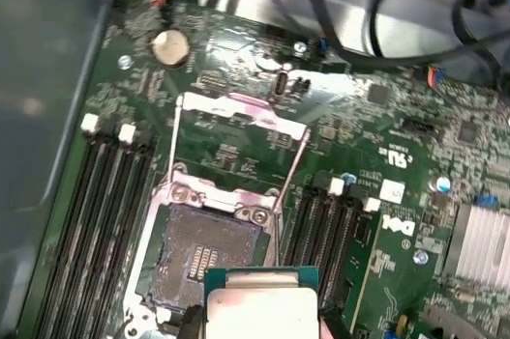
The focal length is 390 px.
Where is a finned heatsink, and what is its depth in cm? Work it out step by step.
Location: (495, 244)
Edges: (484, 286), (504, 211)
Apparent size = √((504 - 484)² + (286 - 211)²) = 78 px
Actual size ≈ 4.4 cm
Distance = focal length × actual size / apparent size = 390 × 4.4 / 78 = 22.0 cm
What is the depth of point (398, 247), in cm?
22.3
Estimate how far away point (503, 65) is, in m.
0.222
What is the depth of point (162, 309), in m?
0.215
